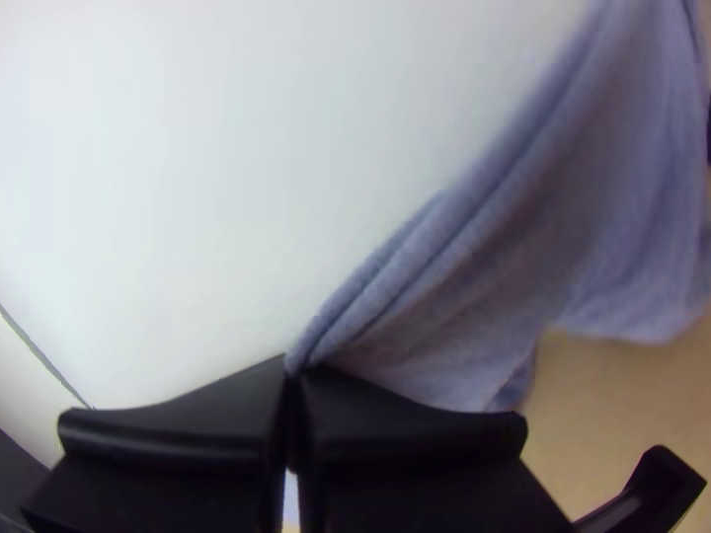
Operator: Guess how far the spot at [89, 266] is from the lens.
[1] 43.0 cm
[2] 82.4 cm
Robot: 1
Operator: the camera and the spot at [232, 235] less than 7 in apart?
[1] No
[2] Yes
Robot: 1
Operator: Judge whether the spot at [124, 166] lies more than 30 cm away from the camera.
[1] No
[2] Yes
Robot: 2
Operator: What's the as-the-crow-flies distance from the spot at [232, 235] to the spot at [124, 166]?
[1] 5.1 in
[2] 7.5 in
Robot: 2
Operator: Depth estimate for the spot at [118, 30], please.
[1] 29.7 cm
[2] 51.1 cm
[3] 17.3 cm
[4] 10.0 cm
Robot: 1
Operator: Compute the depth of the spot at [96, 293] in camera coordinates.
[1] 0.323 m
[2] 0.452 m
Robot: 2
